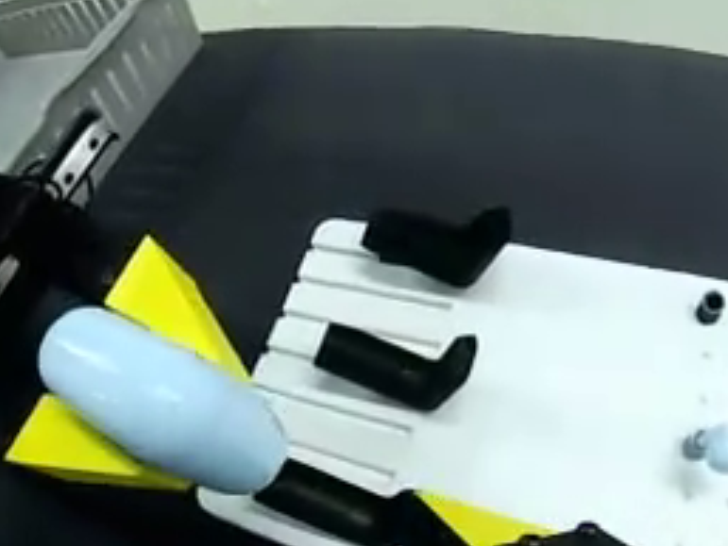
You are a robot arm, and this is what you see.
the spot at 514,148 z distance from camera	32.2 cm
sensor-to-pale blue earbud case at 162,403 distance	10.0 cm
the spot at 514,171 distance to camera	31.2 cm
the spot at 533,230 vs the spot at 579,72 closest	the spot at 533,230
sensor-to-spot at 667,298 distance	24.6 cm
distance camera to the spot at 347,202	32.4 cm
the spot at 281,230 distance from lens	32.3 cm
